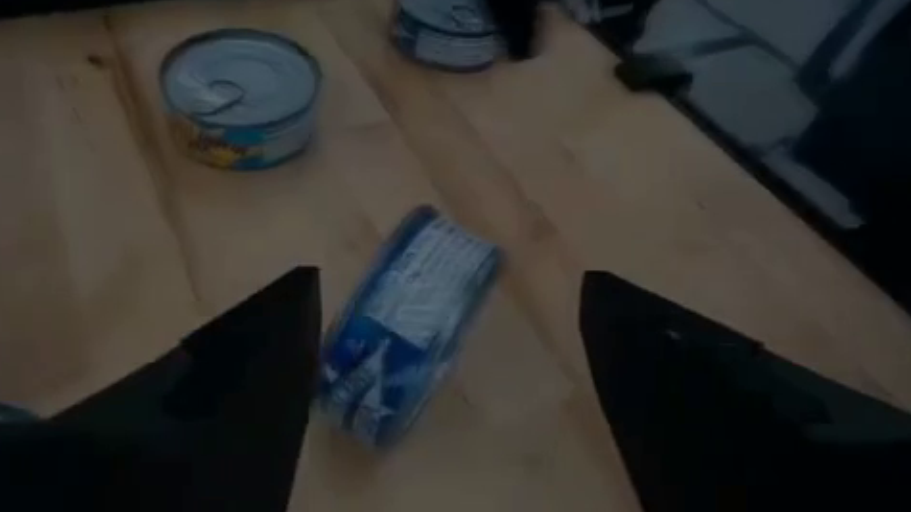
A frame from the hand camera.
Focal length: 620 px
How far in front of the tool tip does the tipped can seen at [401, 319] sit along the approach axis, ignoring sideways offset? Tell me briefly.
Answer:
71 millimeters or so.
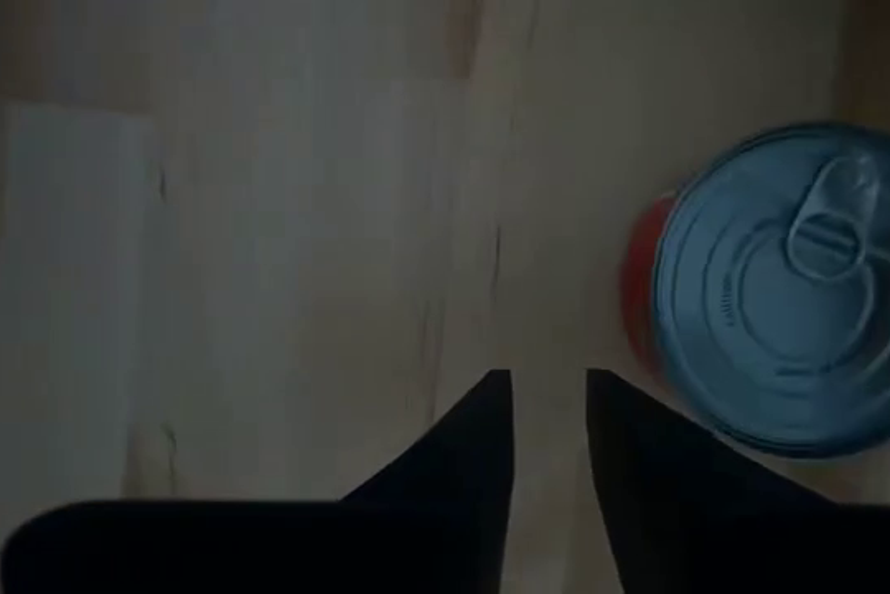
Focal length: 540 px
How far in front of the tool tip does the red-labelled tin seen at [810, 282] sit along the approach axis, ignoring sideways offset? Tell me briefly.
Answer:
34 millimeters or so.
